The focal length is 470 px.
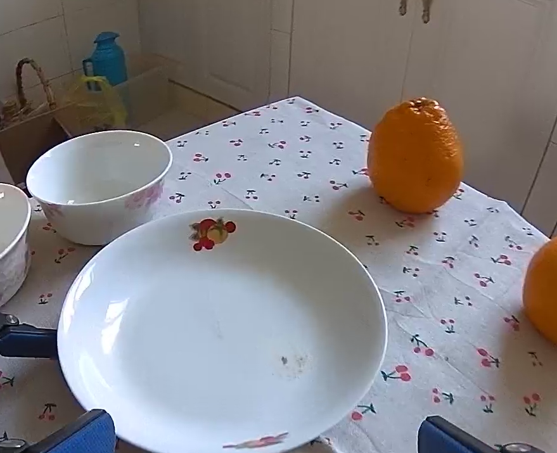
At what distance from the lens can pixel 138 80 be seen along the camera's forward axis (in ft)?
5.453

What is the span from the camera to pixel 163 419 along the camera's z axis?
8.99 inches

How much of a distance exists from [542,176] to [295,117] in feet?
2.206

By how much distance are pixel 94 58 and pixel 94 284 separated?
5.112ft

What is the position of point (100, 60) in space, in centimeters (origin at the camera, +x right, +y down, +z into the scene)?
(-63.3, -62.6, 156.6)

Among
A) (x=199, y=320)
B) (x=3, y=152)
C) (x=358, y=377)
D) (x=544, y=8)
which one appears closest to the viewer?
(x=358, y=377)

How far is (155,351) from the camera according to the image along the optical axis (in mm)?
269

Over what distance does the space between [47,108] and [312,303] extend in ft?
4.655

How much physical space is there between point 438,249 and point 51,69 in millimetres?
1741

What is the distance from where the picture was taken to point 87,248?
1.093 ft

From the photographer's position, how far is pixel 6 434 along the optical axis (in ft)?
0.709

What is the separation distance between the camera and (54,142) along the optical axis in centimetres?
106.4

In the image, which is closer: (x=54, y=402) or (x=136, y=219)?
(x=54, y=402)

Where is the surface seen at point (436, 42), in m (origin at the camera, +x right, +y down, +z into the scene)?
(0.351, -0.426, 0.968)

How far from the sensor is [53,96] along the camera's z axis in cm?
132.1

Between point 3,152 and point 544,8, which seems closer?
point 544,8

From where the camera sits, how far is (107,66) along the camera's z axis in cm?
158.2

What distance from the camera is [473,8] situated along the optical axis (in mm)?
865

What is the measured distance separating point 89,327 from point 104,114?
1.199 m

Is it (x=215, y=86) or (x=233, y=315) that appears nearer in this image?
(x=233, y=315)

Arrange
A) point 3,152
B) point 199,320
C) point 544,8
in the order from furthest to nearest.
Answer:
1. point 3,152
2. point 544,8
3. point 199,320

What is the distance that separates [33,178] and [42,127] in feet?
2.726

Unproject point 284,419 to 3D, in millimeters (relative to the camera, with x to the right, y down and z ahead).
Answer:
(3, 99, 229)
